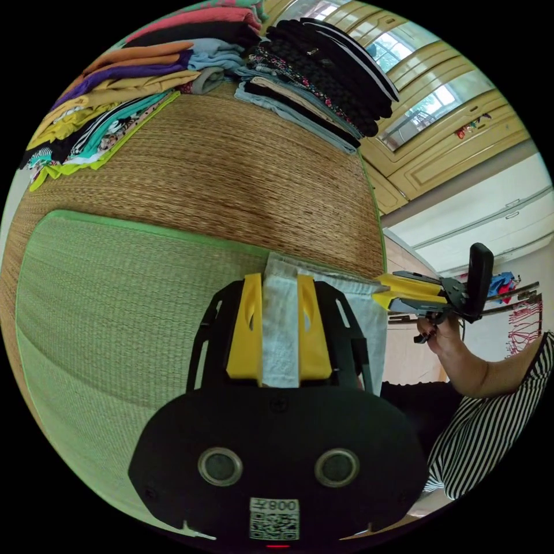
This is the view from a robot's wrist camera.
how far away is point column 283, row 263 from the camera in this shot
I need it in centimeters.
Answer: 16 centimeters
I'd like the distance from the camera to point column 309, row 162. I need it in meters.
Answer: 0.21 meters
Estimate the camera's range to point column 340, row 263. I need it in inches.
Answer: 8 inches
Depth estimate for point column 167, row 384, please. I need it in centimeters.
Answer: 10 centimeters
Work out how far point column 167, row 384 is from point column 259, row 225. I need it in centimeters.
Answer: 17 centimeters
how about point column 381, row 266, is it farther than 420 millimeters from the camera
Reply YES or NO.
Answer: NO
